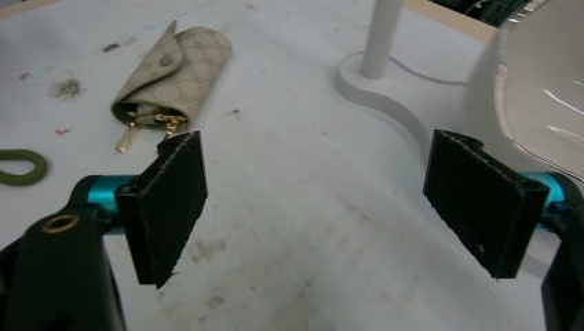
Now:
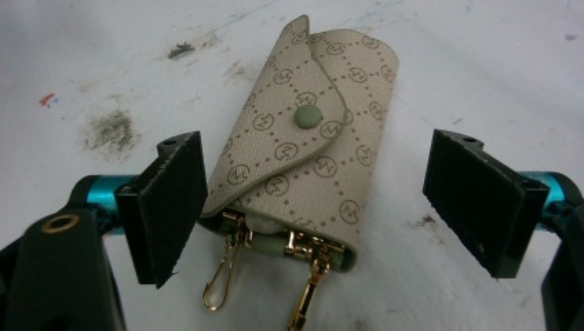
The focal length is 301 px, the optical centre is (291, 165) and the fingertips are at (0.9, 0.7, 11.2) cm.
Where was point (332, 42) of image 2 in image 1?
[189, 32]
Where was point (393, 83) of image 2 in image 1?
[225, 52]
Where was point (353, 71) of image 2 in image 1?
[197, 44]
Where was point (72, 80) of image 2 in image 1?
[41, 66]
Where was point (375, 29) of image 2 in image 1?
[230, 31]
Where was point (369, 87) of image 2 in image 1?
[205, 51]
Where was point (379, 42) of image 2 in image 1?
[216, 32]
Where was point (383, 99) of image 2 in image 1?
[214, 57]
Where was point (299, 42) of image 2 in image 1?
[169, 32]
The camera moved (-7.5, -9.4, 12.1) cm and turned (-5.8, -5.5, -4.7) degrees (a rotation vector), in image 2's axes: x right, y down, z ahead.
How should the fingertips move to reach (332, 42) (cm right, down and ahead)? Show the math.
Same point in image 1: (189, 32)
Lens distortion: small
Corrected for the turn = (189, 32) rotated by (5.8, 5.5, 4.7) degrees = (228, -9)
Shift in x = 228 - 332 = -104 px
Pixels from centre = 228 - 291 = -63 px
Depth = (focal length * move right - pixels from centre * move ahead) / shift = (301 * (-7.5) - (-63) * 12.1) / (-104) = (-2257.5 - (-762.3)) / (-104) = -1495.2 / (-104) = 14.4 cm
Right of the camera = (x - centre x) * depth / focal length = (332 - 291) * 14.4 / 301 = 2.0 cm
Down from the camera = (y - centre y) * depth / focal length = (42 - 165) * 14.4 / 301 = -5.9 cm
From the fingertips = (right, down, depth) - fingertips = (2.0, -5.9, 14.4) - (0.9, 0.7, 11.2) = (1.1, -6.6, 3.2) cm
Between the fingers? no
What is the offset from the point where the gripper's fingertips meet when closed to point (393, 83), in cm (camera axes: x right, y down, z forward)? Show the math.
Same point in image 1: (225, 52)
Lens distortion: small
Corrected for the turn = (225, 52) rotated by (5.8, 5.5, 4.7) degrees = (263, 14)
Shift in x = 263 - 393 = -130 px
Pixels from centre = 263 - 291 = -28 px
Depth = (focal length * move right - pixels from centre * move ahead) / shift = (301 * (-7.5) - (-28) * 12.1) / (-130) = (-2257.5 - (-338.8)) / (-130) = -1918.7 / (-130) = 14.8 cm
Right of the camera = (x - centre x) * depth / focal length = (393 - 291) * 14.8 / 301 = 5.0 cm
Down from the camera = (y - centre y) * depth / focal length = (83 - 165) * 14.8 / 301 = -4.0 cm
From the fingertips = (right, down, depth) - fingertips = (5.0, -4.0, 14.8) - (0.9, 0.7, 11.2) = (4.1, -4.7, 3.6) cm
Between the fingers? no
